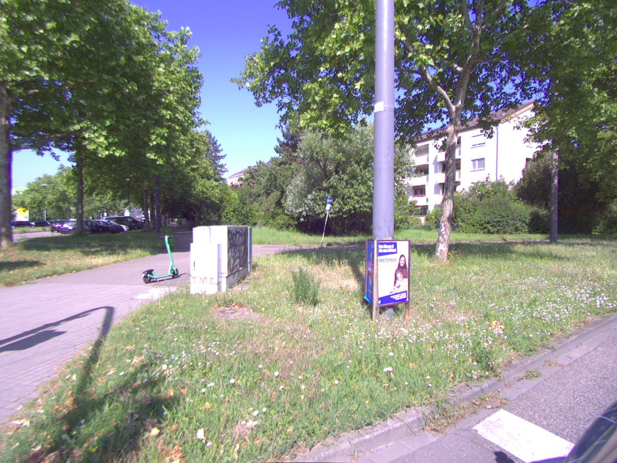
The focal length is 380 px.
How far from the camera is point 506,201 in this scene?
36.0 meters

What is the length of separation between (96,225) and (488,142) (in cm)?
4276

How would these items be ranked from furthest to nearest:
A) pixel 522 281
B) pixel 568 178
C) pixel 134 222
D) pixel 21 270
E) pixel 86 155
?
1. pixel 134 222
2. pixel 568 178
3. pixel 86 155
4. pixel 21 270
5. pixel 522 281

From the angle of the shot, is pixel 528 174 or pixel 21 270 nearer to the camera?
pixel 21 270

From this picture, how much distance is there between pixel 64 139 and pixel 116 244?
19.7 feet

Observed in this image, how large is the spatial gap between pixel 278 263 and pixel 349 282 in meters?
4.99

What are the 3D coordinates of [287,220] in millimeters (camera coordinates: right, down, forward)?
(-1888, -993, 34902)

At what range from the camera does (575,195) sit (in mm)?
37640

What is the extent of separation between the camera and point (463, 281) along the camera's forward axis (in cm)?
886

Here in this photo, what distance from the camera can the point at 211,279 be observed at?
8180 millimetres

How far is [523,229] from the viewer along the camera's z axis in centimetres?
3702

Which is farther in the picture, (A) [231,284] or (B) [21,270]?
(B) [21,270]

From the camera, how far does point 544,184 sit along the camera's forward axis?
132 ft

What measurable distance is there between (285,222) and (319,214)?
436 cm

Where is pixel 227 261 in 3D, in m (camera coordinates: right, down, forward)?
(-1.82, 0.65, 8.55)

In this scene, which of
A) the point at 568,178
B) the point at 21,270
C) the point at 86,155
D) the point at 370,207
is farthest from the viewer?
the point at 568,178

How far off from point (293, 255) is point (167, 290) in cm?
671

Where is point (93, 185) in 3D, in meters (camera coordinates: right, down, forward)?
(-21.54, -4.43, 37.97)

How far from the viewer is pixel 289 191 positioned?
3034 cm

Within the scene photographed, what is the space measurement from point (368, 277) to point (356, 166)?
22.2 m

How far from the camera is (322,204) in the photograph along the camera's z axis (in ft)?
94.8

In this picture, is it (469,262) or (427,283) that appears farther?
(469,262)

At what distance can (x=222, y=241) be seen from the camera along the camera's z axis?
8.53 m
